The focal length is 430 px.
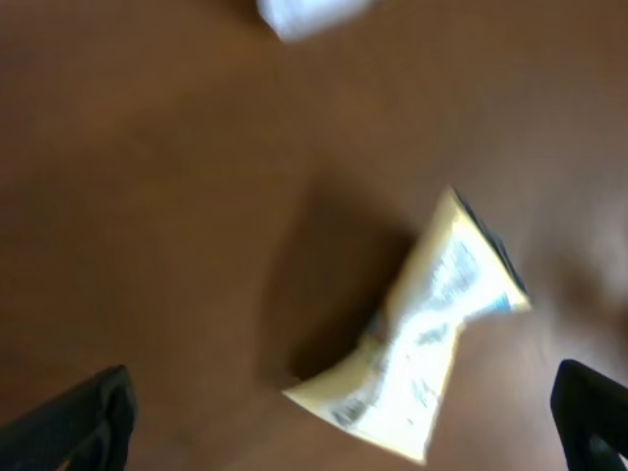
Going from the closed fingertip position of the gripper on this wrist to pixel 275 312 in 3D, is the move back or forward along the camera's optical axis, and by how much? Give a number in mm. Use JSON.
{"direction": "forward", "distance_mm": 256}

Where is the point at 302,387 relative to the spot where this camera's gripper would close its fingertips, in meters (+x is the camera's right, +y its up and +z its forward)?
(-0.015, -0.090, 0.252)

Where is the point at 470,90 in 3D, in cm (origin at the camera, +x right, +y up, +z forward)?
(13.7, 12.6, 36.0)

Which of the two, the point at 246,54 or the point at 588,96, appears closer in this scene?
the point at 246,54

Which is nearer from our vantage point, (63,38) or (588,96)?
(63,38)

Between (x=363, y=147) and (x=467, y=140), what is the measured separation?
9.4cm

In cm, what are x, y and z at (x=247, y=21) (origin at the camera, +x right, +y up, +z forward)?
(-5.2, 17.0, 34.1)

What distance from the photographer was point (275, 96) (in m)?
0.345

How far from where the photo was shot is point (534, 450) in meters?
0.378

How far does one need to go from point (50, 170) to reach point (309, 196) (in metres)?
0.195

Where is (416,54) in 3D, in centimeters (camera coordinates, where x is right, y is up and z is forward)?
(8.8, 15.4, 35.5)

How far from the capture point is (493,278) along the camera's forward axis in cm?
29.5

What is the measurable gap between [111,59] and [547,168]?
0.374 meters

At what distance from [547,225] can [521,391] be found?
15.5 centimetres

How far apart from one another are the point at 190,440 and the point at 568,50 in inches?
18.48

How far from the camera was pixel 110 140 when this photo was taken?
1.096 ft

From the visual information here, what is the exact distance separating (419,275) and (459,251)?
1.27 inches

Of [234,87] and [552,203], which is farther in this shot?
[552,203]

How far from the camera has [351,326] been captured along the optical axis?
1.172 ft

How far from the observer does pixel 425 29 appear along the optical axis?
0.355m

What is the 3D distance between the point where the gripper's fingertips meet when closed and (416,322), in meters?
0.216

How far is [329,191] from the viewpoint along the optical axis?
352 millimetres

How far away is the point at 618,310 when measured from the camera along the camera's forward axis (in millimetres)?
382

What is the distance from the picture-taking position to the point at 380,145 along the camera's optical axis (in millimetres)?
355

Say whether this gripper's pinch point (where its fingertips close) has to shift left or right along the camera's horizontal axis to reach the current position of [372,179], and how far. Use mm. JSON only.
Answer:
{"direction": "right", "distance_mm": 43}
